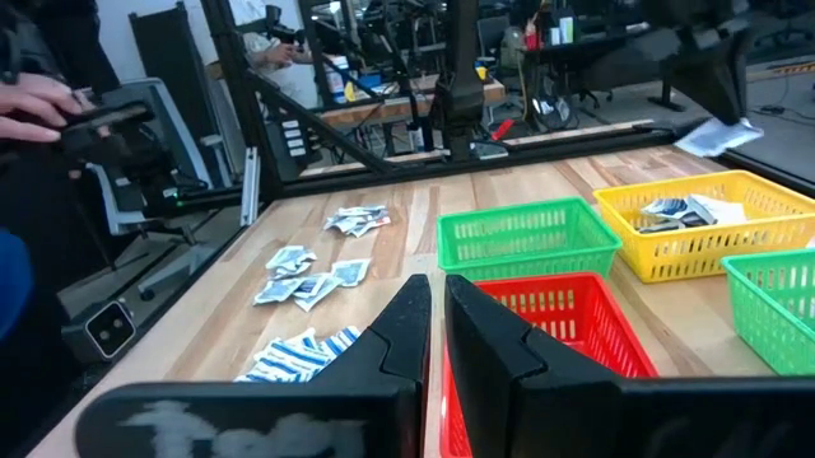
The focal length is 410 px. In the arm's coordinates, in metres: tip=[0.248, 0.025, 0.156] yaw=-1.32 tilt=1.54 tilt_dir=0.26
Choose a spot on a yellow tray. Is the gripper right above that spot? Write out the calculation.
Yellow tray: pixel (713, 242)
Where the gripper would land: below the picture
Error right in the picture ≈ 0.222 m
Error up in the picture ≈ 0.216 m
Picture right, in the arm's axes = (cos(yaw), sin(yaw)) = (cos(-1.32), sin(-1.32)) = (0.248, -0.969)
Picture up, in the arm's axes = (-sin(yaw), cos(yaw)) = (0.969, 0.248)
Move = error right · picture right + error up · picture up = 0.222 · (0.248, -0.969) + 0.216 · (0.969, 0.248) = (0.264, -0.162) m
Target = tip + move = (0.248, 0.025) + (0.264, -0.162) = (0.512, -0.137) m
Distance to move = √(0.264² + (-0.162)²) = 0.310 m
Lined up (within 0.02 m)? 0.310 ≥ 0.02, so no
